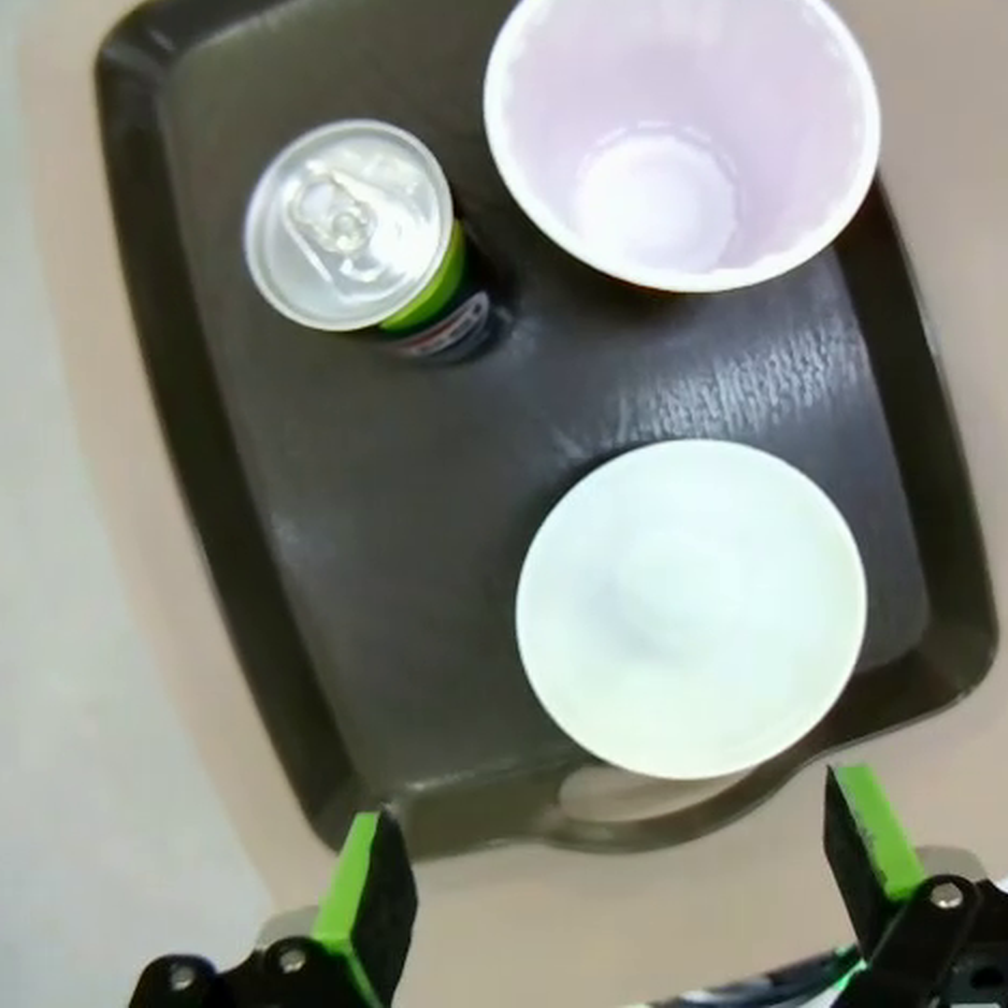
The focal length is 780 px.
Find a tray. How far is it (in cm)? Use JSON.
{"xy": [368, 493], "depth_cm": 29.4}
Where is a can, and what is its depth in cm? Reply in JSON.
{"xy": [357, 243], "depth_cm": 16.2}
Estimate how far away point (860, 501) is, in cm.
28.8
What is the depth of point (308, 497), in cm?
29.5
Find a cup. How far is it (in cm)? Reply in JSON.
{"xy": [682, 125], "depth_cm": 25.8}
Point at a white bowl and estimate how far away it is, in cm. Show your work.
Pixel: (693, 587)
Endpoints: (516, 610), (865, 610)
Span in the image = 865 − 516 = 349 px
Physical span ≈ 11.6 cm
Depth = focal length × physical span ÷ span in the image = 780 × 11.6 ÷ 349 = 25.9 cm
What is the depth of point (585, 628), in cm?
24.8
